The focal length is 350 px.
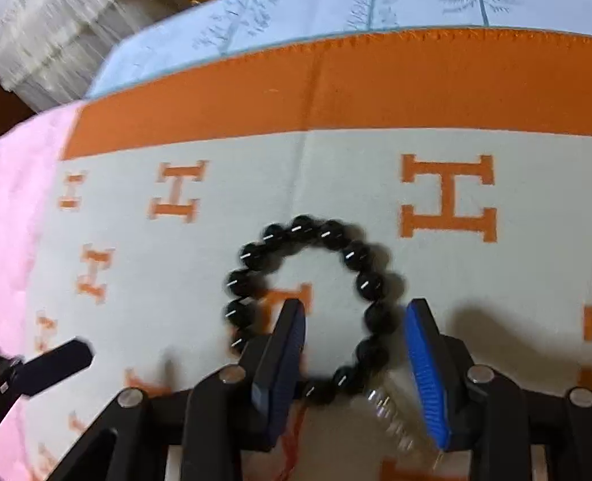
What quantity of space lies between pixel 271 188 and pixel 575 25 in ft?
0.74

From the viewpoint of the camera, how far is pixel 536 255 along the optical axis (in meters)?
0.13

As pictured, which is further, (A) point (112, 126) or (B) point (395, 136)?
(A) point (112, 126)

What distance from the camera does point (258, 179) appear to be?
20.1 cm

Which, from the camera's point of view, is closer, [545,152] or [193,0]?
[545,152]

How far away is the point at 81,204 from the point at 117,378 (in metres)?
0.17

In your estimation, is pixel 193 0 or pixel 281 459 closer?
pixel 281 459

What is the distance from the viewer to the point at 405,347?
142 mm

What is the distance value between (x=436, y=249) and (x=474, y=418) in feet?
0.32

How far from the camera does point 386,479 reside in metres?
0.13

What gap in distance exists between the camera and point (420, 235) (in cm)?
15.2

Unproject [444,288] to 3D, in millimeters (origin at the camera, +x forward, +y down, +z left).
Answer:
(142, 22, -64)

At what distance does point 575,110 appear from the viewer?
12.9cm

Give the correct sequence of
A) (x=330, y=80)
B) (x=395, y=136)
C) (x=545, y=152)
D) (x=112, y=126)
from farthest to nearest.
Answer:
(x=112, y=126) > (x=330, y=80) > (x=395, y=136) > (x=545, y=152)

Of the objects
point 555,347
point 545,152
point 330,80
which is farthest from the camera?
point 330,80

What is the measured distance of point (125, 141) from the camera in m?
0.28

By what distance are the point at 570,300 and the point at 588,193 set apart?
0.05m

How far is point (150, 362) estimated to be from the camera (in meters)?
0.20

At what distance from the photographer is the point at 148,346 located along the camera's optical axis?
0.21 m

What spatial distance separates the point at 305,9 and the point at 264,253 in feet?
0.65

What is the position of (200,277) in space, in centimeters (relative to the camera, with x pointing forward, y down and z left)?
(20.0, 2.2, 5.7)

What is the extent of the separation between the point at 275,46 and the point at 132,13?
3.643ft

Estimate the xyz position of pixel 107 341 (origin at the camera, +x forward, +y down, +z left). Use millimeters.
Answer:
(226, 76, 143)
